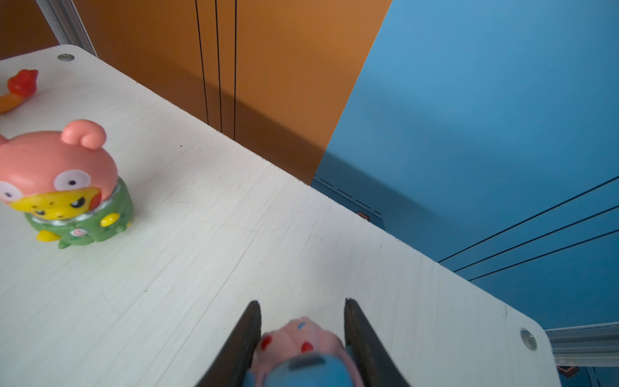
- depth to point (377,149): 36.4 centimeters
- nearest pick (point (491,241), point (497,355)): point (497,355)
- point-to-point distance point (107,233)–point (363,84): 31.4 centimeters
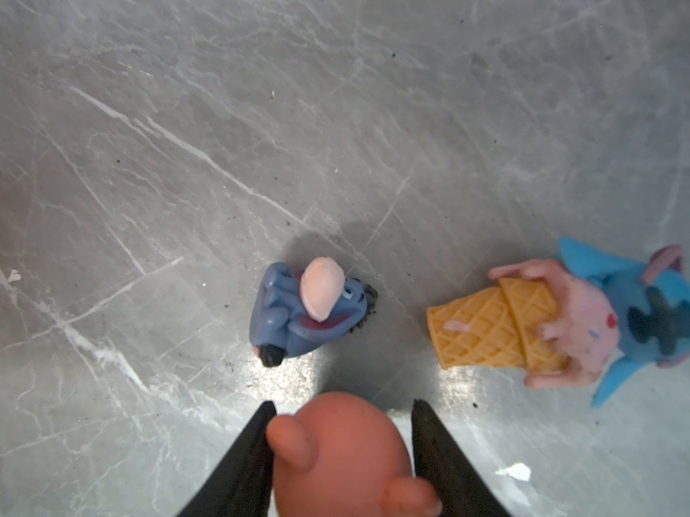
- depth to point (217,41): 12.3 centimeters
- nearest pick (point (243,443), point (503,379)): point (243,443)
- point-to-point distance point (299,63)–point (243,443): 12.9 centimeters
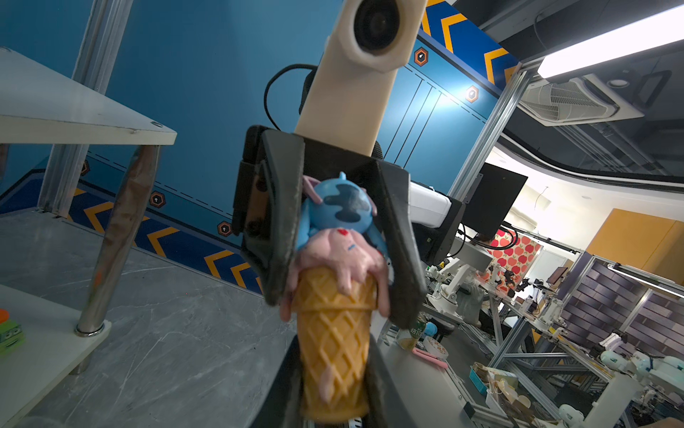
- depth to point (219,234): 72.4 centimeters
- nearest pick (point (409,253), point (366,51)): point (409,253)
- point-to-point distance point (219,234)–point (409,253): 74.1 centimeters
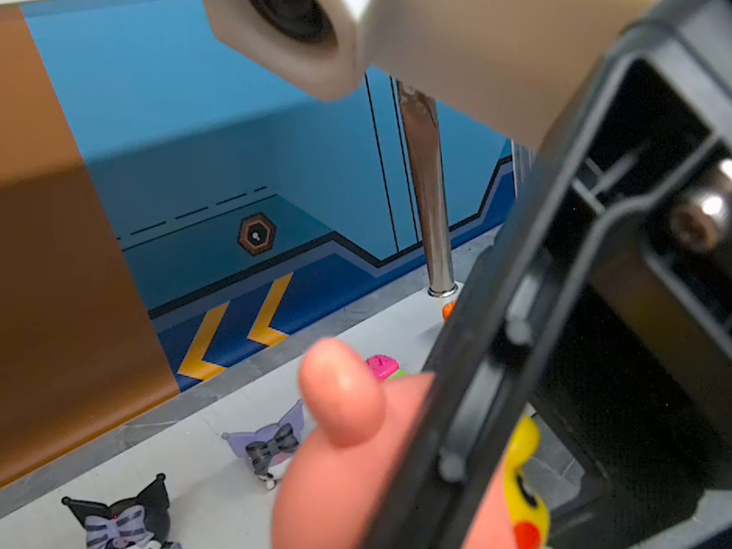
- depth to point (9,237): 56.4 centimeters
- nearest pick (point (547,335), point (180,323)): point (547,335)
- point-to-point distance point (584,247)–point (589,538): 6.4 centimeters
